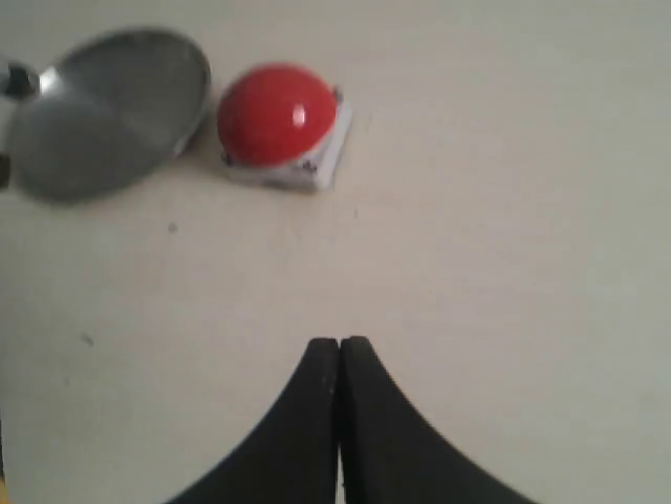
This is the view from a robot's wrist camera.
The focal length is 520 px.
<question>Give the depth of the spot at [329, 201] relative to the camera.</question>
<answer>I'd say 38.3 centimetres.</answer>
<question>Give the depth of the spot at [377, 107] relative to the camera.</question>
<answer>I'd say 41.1 centimetres.</answer>
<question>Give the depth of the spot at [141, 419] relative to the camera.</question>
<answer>I'd say 34.8 centimetres.</answer>
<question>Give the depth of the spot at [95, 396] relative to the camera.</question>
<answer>I'd say 36.3 centimetres.</answer>
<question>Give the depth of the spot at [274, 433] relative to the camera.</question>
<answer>I'd say 7.8 centimetres.</answer>
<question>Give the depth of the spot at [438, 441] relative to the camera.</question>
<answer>I'd say 7.6 centimetres.</answer>
